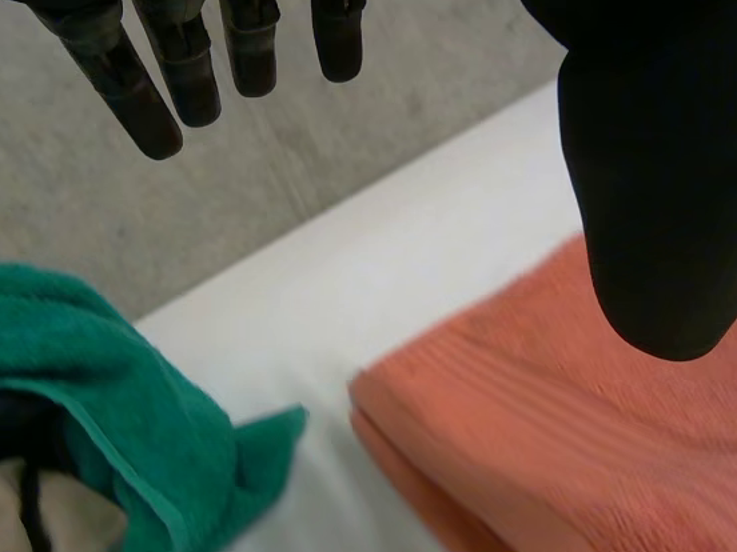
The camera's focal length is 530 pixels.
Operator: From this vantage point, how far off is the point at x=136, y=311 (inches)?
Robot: approximately 25 in
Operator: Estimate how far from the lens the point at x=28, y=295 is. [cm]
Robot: approximately 28 cm
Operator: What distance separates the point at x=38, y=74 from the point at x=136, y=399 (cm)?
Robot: approximately 46 cm
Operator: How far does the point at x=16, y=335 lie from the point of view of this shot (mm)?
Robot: approximately 227 mm
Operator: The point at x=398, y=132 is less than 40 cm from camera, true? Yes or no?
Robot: no
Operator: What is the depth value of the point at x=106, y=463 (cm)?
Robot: approximately 25 cm
